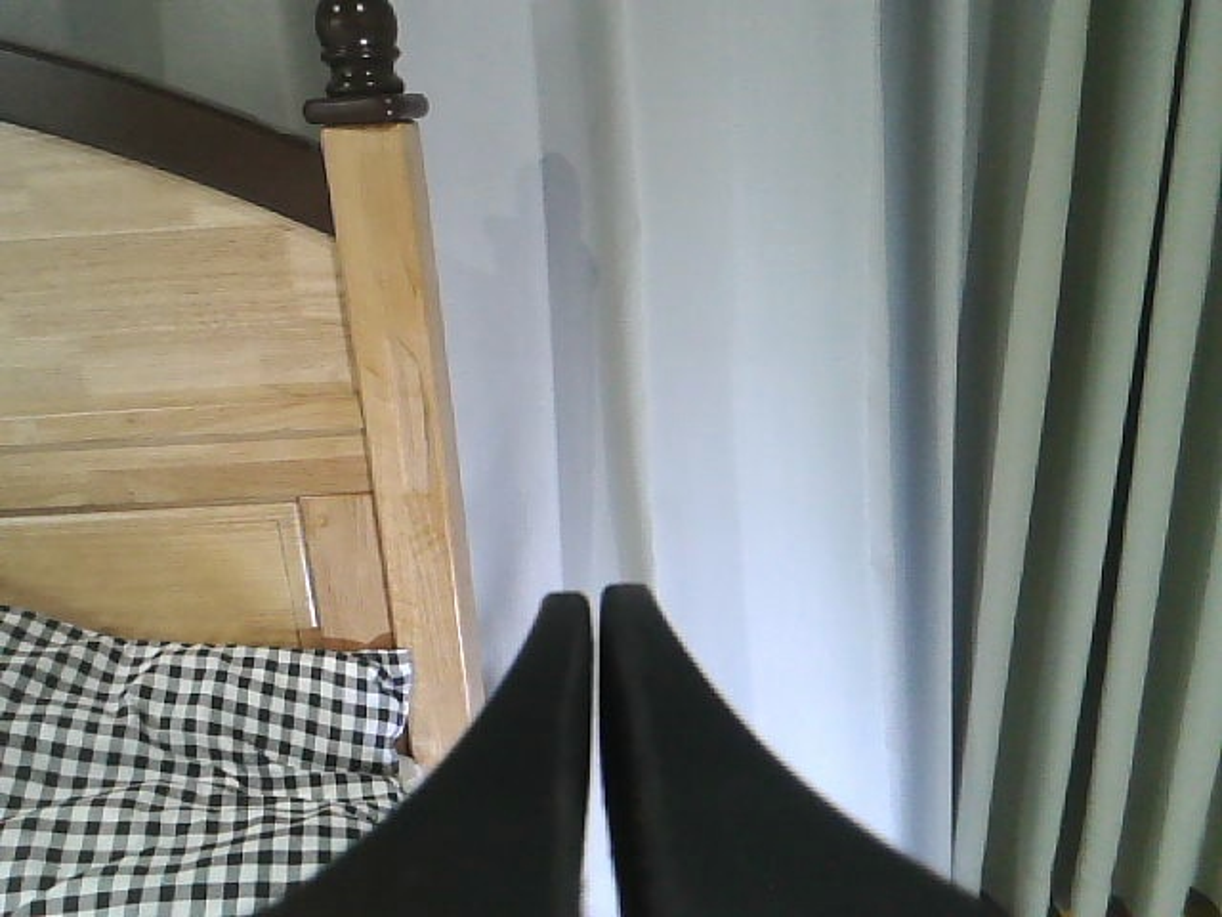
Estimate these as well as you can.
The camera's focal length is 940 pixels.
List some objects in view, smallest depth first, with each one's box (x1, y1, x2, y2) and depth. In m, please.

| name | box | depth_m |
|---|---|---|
| black white checkered cushion | [0, 606, 412, 915] | 0.733 |
| wooden bed headboard | [0, 0, 481, 764] | 0.770 |
| light gray curtain | [533, 0, 974, 869] | 0.837 |
| light gray curtain | [955, 0, 1222, 917] | 0.992 |

